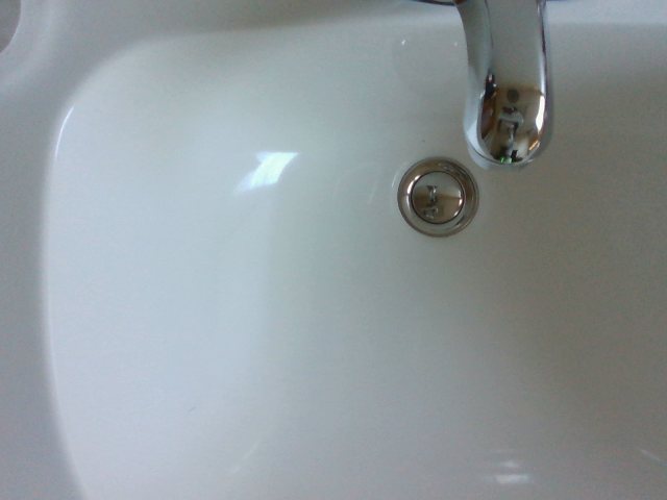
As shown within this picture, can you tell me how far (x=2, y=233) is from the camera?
0.303 meters

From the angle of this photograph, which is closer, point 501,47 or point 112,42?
point 501,47

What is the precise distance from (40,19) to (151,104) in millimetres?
64

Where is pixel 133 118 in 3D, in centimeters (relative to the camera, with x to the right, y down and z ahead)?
(-9.9, -6.2, 31.2)

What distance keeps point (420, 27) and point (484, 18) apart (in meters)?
0.060

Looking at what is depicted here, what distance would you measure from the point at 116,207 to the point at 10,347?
81 millimetres

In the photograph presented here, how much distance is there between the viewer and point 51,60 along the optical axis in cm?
30.5

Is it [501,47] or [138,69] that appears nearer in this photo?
[501,47]

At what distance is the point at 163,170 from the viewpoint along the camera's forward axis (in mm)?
322

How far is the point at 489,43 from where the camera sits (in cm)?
24.6

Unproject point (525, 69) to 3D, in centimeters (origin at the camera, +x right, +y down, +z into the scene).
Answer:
(7.3, -6.7, 24.3)

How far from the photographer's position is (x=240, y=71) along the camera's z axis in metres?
0.313

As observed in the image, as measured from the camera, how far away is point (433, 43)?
0.309 m

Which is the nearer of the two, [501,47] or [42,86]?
[501,47]

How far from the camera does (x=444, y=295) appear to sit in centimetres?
35.1

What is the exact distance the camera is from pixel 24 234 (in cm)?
30.3

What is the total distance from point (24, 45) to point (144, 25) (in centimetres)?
5.8

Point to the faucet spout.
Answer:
(504, 95)
